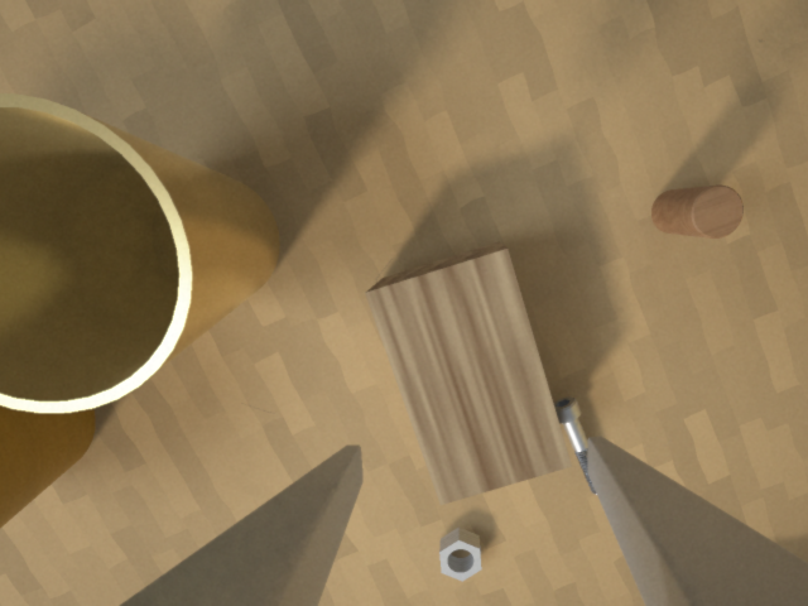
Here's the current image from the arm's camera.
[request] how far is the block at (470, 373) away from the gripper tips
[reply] 62 mm
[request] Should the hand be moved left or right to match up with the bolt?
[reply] Right
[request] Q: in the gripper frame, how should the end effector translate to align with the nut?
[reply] 6 mm left, then 107 mm down
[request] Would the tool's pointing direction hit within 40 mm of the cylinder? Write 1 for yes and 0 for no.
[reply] 0
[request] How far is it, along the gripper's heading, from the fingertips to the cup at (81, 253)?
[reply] 62 mm
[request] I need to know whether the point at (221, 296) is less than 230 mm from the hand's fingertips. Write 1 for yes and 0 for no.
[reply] 1
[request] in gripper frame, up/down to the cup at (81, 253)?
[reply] 48 mm up
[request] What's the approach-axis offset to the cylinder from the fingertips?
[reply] 62 mm
